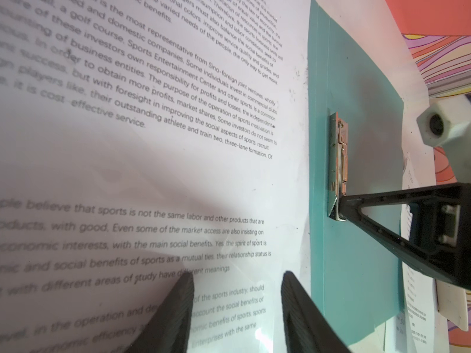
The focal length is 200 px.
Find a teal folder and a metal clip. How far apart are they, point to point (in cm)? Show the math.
Teal folder: pixel (354, 270), depth ~ 20.2 cm
Metal clip: pixel (339, 126), depth ~ 19.7 cm
Offset in the image plane ~ 13.7 cm
Depth offset = 20.2 - 19.7 = 0.5 cm
Distance = sqrt(offset in the image plane**2 + depth offset**2) = sqrt(13.7**2 + 0.5**2) = 13.7 cm
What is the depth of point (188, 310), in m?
0.088
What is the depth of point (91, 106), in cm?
8.0
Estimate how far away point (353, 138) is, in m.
0.230
